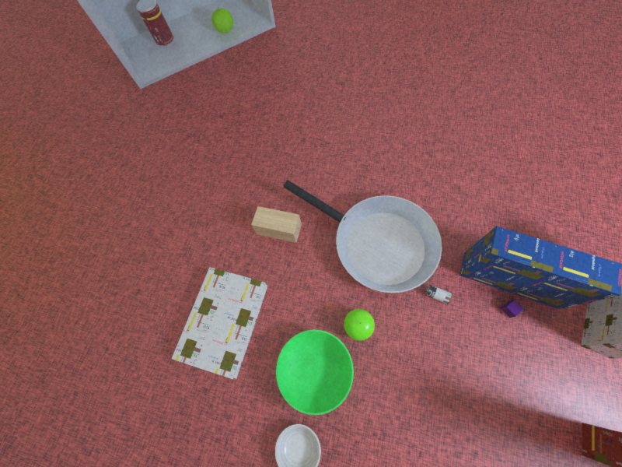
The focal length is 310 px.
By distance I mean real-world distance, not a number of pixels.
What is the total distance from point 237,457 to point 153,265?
471 mm

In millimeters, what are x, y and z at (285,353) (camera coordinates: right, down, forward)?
(-53, 253, 644)

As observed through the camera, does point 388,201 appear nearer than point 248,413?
No

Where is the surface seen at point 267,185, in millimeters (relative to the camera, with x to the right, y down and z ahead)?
(-121, -131, 842)

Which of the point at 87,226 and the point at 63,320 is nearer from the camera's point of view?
the point at 63,320

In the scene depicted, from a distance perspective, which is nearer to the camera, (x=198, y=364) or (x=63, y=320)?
(x=198, y=364)

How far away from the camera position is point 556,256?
1.823ft

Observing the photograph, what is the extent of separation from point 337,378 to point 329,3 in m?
1.243

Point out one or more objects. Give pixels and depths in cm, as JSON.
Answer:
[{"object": "block", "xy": [277, 224], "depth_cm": 72.7}, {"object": "bowl", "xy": [314, 372], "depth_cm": 65.1}, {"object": "cube", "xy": [511, 308], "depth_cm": 65.2}, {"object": "pan", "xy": [383, 240], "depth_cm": 75.3}]

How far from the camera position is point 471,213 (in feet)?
2.521

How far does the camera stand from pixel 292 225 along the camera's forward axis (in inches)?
28.49

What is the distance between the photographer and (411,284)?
681 mm

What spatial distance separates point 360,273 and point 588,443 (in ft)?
1.686

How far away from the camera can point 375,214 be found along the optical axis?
78.2cm

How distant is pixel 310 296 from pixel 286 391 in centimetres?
20.2

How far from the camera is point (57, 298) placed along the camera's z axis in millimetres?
759

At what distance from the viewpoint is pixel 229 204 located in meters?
0.828

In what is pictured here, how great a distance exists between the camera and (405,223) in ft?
2.514
